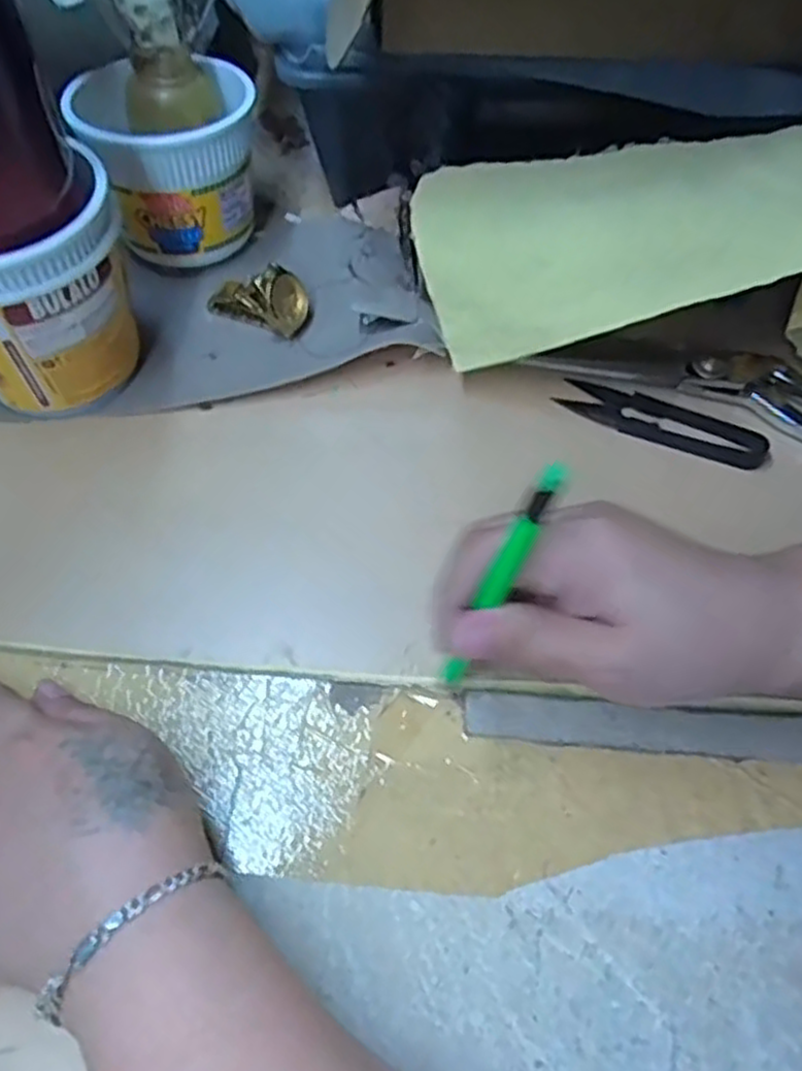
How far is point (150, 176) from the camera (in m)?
0.37
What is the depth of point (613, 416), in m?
0.35
